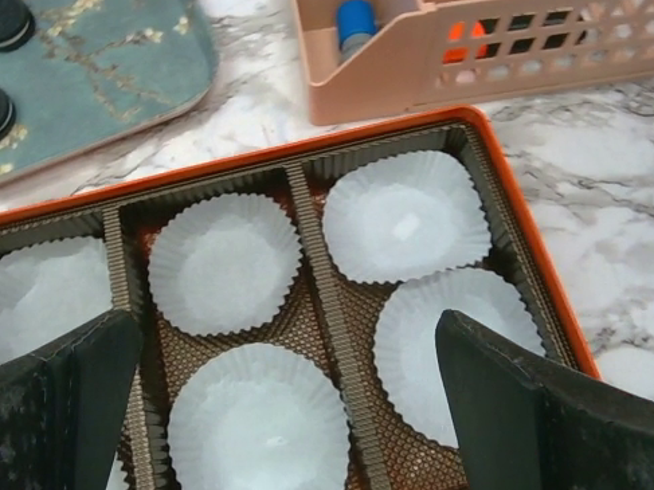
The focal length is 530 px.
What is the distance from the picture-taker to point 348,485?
265 millimetres

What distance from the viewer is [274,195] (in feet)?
1.023

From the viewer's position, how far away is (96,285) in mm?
307

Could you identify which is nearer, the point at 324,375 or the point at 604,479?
the point at 604,479

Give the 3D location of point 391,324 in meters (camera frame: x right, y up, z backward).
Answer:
(0.035, -0.044, -0.292)

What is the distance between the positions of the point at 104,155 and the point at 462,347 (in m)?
0.301

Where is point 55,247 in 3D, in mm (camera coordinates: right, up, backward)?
(-160, -2, -301)

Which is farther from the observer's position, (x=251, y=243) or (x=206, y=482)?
(x=251, y=243)

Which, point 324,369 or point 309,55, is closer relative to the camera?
point 324,369

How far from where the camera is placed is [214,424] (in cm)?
27.7

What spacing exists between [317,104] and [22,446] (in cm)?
27.9

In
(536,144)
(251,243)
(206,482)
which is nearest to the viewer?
(206,482)

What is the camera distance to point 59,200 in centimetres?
27.2

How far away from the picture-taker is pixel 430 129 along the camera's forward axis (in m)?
0.303

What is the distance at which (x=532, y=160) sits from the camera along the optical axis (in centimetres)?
34.7

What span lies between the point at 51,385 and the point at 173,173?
19.2 cm

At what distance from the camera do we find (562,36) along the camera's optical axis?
1.070 ft

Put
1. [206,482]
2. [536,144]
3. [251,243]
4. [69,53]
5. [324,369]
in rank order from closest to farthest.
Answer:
1. [206,482]
2. [324,369]
3. [251,243]
4. [536,144]
5. [69,53]

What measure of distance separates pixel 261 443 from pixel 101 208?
15.4 centimetres

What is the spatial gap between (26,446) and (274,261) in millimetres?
227

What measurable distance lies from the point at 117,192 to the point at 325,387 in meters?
0.152

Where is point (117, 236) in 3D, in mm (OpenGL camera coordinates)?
(-112, 4, -277)

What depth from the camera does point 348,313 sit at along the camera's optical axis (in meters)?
0.300
